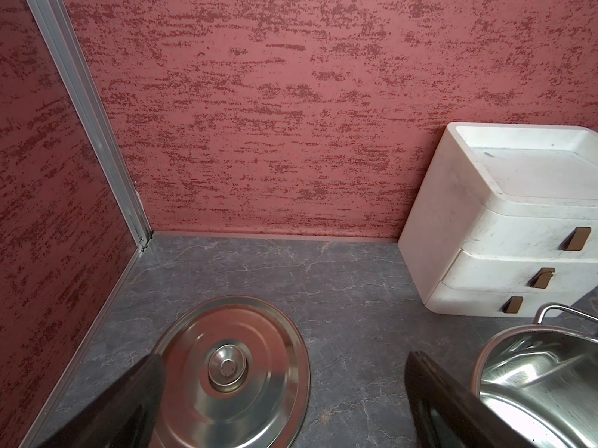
* **the spot at pixel (121,263) depth (from camera):** 57.0 cm.
* **measured depth of the spot at pixel (351,306):** 50.6 cm.
* **the spot at pixel (327,220) to the spot at pixel (442,383) depth separation:** 56.7 cm.
